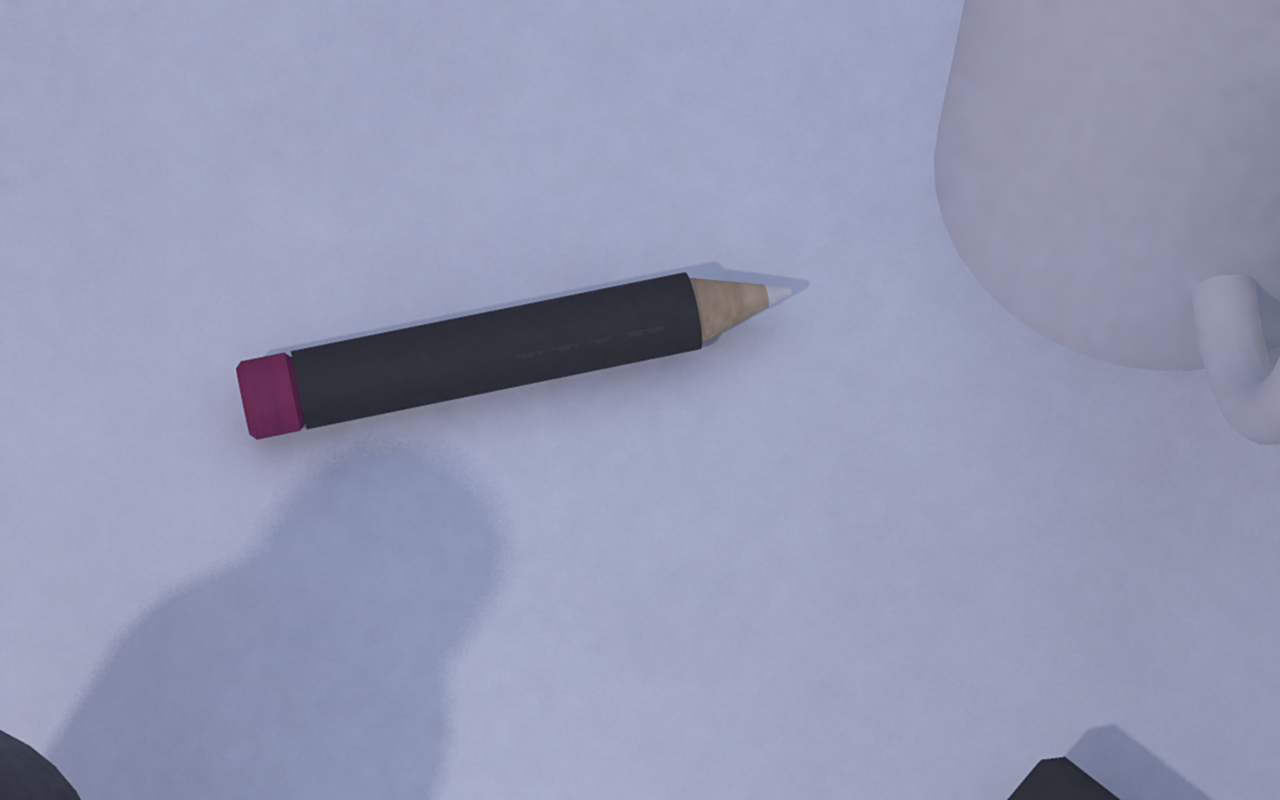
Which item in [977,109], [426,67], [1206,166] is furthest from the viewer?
[426,67]

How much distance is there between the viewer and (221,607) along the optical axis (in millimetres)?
442

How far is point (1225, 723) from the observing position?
436mm

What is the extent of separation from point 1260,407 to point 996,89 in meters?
0.064

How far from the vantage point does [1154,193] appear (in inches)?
16.43

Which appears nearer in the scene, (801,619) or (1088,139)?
(1088,139)

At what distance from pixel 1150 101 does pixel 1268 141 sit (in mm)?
18

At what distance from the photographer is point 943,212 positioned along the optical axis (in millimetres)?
475

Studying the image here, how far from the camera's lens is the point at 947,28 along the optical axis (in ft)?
1.620

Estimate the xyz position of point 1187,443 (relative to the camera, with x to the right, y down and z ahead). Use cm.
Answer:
(8.9, 0.7, 45.8)

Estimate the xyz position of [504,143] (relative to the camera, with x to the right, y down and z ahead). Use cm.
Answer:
(-2.3, -4.4, 48.1)

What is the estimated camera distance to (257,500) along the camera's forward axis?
45.0 centimetres

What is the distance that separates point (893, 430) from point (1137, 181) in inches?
2.55

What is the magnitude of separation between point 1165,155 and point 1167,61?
0.023 meters

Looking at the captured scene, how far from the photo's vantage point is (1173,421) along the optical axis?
0.460m

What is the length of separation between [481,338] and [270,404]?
0.115 feet

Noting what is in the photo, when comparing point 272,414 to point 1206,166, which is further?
point 272,414

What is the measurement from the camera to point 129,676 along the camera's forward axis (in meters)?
0.437

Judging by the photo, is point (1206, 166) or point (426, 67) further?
point (426, 67)

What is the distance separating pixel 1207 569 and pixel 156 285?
178mm

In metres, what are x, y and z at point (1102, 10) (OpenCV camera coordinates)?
(0.064, -0.054, 0.389)

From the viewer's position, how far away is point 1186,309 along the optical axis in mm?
445

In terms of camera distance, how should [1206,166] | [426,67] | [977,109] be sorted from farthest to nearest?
[426,67] → [977,109] → [1206,166]
